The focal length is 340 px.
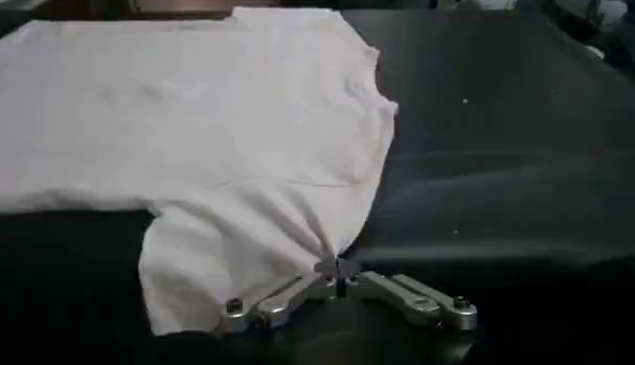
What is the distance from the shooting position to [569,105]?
0.436 metres

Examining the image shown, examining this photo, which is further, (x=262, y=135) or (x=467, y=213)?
(x=262, y=135)

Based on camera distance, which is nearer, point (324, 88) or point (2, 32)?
point (324, 88)

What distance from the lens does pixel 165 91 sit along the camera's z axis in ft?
1.487

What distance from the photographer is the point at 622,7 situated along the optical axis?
1493mm

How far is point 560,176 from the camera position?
0.341 metres

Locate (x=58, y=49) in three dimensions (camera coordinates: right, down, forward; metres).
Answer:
(-0.424, -0.217, 0.554)

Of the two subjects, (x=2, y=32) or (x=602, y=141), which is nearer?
(x=602, y=141)

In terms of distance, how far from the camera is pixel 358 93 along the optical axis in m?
0.440

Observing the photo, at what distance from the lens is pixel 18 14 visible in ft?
2.222

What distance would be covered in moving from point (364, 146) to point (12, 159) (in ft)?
1.212

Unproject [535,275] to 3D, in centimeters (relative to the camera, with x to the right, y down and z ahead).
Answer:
(17.4, 7.4, 26.8)

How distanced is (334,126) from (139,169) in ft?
0.690

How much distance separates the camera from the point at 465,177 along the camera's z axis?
340 mm

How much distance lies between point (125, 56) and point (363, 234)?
1.593 feet

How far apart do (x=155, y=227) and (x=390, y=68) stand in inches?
15.48

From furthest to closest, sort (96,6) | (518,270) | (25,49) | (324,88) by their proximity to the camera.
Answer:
1. (96,6)
2. (25,49)
3. (324,88)
4. (518,270)

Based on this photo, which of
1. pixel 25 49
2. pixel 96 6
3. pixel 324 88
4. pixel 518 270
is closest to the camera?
pixel 518 270

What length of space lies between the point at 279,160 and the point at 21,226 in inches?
9.28

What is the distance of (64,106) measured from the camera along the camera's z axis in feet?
1.419

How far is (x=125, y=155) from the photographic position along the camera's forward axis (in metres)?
0.357

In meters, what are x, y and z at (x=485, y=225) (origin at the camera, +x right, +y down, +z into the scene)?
(0.147, 0.037, 0.296)

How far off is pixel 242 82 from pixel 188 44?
0.172m
